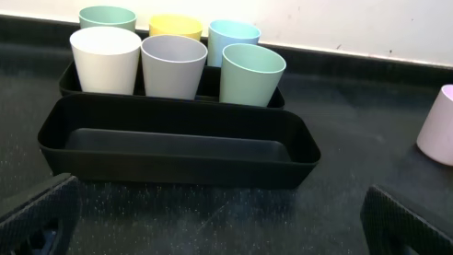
Prompt: Putting the yellow cup seen at 168,24 and the green cup seen at 245,86 in a lunchbox without changing their sideways order in the image, on which side does the green cup seen at 245,86 end up: left or right?
A. left
B. right
Response: B

Prompt: To push the green cup seen at 245,86 toward the white cup seen at 106,45, which side of the green cup seen at 245,86 does my hand go on, left or right, from the camera's view?
A. left
B. right
Response: B

Prompt: To tow the tray seen at 126,138 closer to the centre of the photo, which side of it should the rope be tied to, right or left?
A. left
B. right
Response: B

